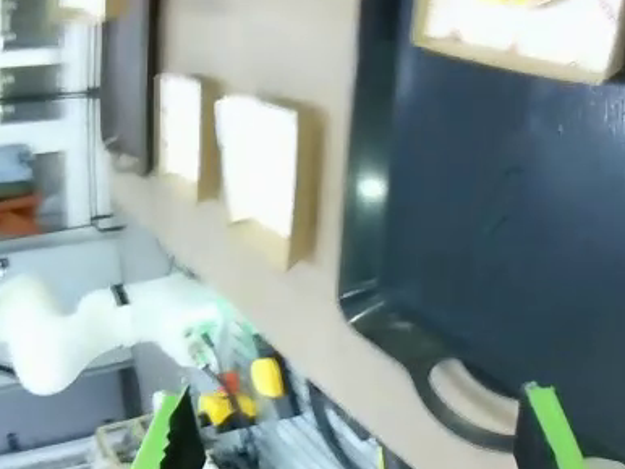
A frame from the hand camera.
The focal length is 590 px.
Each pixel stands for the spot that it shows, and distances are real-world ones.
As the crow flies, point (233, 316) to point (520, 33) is 81.2 centimetres.
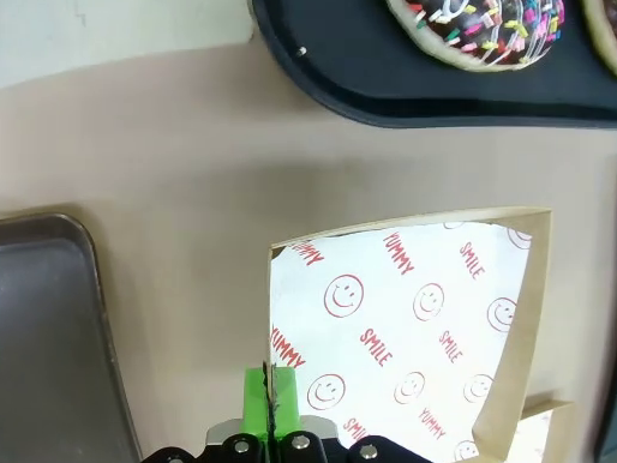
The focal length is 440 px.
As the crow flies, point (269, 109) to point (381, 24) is 10.9 centimetres.
